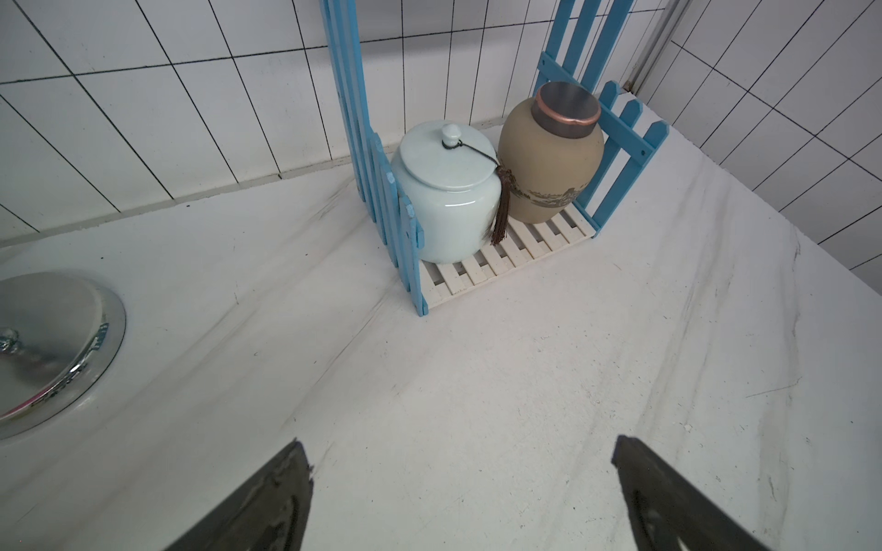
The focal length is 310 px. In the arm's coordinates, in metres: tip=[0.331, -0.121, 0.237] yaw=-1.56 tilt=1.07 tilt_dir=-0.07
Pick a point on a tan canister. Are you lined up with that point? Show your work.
Tan canister: pixel (552, 136)
Going straight down, the gripper lands at: (419, 482)
Error right in the image: about 0.119 m
Error up in the image: about 0.291 m
Image right, in the arm's axes = (cos(yaw), sin(yaw)) = (cos(-1.56), sin(-1.56)) = (0.011, -1.000)
Image up, in the arm's axes = (-sin(yaw), cos(yaw)) = (1.000, 0.011)
Move = error right * image right + error up * image up = 0.119 * (0.011, -1.000) + 0.291 * (1.000, 0.011) = (0.292, -0.116) m
Target = tip + move = (0.331, -0.121) + (0.292, -0.116) = (0.623, -0.237) m
Distance to move = sqrt(0.292^2 + (-0.116)^2) = 0.314 m
Lined up (within 0.02 m)? 0.314 >= 0.02, so no
